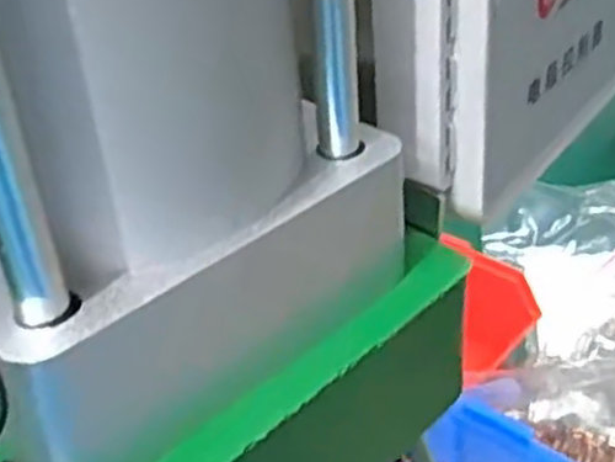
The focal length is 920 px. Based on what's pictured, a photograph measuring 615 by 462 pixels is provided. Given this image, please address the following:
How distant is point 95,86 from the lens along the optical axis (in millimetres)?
120

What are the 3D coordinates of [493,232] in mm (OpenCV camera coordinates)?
(142, 1, 683)

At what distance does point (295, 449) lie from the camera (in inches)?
5.96

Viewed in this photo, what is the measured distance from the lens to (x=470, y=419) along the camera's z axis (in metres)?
0.44

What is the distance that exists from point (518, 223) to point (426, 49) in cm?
53.9

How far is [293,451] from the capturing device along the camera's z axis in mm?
151

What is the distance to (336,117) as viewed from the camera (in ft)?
0.50

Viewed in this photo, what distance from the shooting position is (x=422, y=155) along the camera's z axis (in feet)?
0.57

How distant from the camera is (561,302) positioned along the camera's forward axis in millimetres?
624

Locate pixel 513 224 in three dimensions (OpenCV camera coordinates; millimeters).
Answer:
(157, -4, 683)

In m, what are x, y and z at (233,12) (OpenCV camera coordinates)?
(-0.009, -0.029, 0.127)

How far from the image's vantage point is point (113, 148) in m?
0.12

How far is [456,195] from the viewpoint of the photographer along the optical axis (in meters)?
0.18
